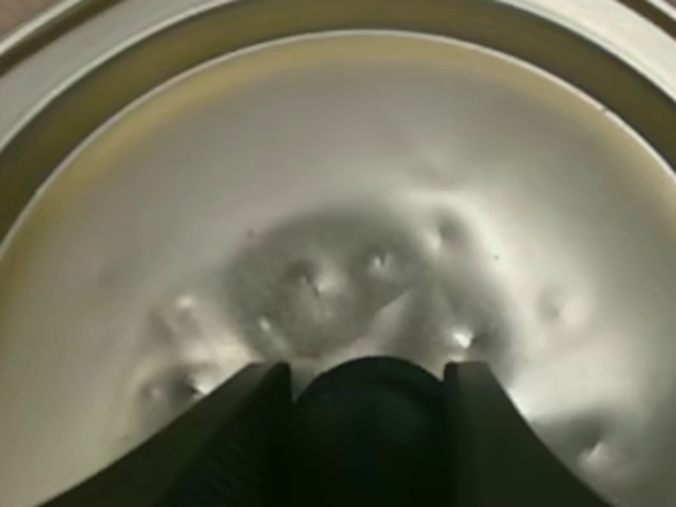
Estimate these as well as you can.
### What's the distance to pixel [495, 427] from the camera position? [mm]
103

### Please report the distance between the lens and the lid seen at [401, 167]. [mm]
142

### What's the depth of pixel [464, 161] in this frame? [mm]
141

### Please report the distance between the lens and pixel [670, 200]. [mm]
138

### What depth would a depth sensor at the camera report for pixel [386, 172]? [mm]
142

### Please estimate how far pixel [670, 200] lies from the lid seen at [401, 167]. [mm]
46

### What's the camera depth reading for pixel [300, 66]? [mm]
143

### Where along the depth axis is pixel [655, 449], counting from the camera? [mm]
138

